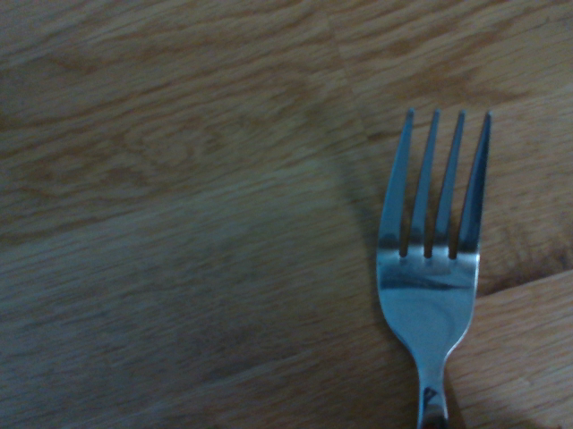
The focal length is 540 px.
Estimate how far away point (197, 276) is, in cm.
14.7
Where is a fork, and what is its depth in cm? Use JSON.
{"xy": [426, 294], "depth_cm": 14.3}
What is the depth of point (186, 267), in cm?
14.7
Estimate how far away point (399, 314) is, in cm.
14.2
